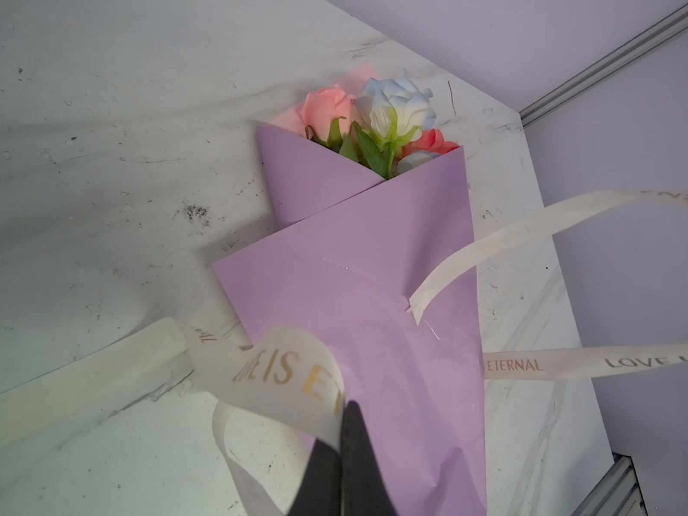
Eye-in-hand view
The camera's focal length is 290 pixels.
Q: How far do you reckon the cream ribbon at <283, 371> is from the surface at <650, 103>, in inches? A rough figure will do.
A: They're about 33 inches apart.
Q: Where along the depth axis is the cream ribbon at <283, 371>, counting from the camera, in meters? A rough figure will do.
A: Somewhere near 0.09 meters.
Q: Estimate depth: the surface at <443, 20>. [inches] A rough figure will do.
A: It's about 18 inches away.
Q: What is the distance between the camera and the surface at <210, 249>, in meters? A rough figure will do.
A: Depth: 0.24 meters.
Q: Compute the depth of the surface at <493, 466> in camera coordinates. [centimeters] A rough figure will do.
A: The camera is 37 centimeters from the surface at <493, 466>.
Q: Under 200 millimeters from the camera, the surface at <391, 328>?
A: Nope
